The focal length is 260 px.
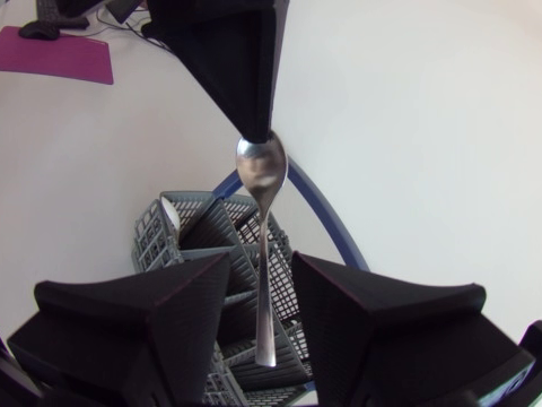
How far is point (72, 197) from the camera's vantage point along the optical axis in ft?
0.86

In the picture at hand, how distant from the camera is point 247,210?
0.33 meters

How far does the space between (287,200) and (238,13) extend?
0.58 m

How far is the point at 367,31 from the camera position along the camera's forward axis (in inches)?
25.57

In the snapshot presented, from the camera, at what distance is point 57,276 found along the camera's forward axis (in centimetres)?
19.5

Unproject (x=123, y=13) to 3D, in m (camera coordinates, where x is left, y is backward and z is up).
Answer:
(0.431, -0.503, 0.553)

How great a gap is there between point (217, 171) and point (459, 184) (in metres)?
0.61

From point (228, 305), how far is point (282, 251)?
0.10 metres

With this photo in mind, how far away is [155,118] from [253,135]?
452 millimetres

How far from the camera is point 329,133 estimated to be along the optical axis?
2.516 ft

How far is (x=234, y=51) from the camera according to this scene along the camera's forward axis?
0.267ft

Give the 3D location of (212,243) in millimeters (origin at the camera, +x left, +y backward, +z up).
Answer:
(65, -280, -45)

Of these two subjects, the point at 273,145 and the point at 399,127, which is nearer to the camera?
the point at 273,145

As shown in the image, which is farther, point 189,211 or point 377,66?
point 377,66

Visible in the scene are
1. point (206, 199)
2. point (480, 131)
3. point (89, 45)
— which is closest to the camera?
point (206, 199)

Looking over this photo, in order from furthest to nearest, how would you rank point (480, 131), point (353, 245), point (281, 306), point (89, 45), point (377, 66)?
point (377, 66) > point (480, 131) > point (89, 45) > point (281, 306) > point (353, 245)

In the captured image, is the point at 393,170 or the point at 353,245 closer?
the point at 353,245

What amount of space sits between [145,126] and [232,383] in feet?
1.51

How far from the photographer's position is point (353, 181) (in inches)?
28.80

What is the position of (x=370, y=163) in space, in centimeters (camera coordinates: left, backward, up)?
(-28.9, -69.7, 11.3)

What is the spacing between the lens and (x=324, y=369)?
0.07 meters

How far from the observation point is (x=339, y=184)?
75.9cm

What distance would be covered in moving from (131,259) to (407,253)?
2.197 feet
